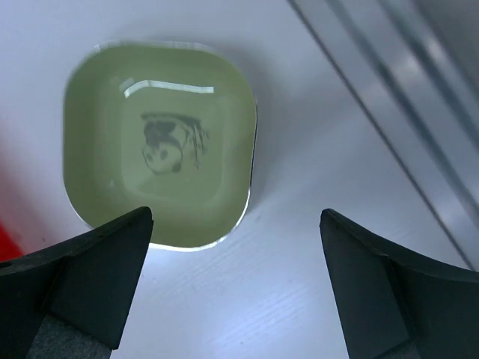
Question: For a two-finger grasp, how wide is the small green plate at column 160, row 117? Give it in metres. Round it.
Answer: roughly 0.15 m

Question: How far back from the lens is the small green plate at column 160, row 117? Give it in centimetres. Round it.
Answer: roughly 24 cm

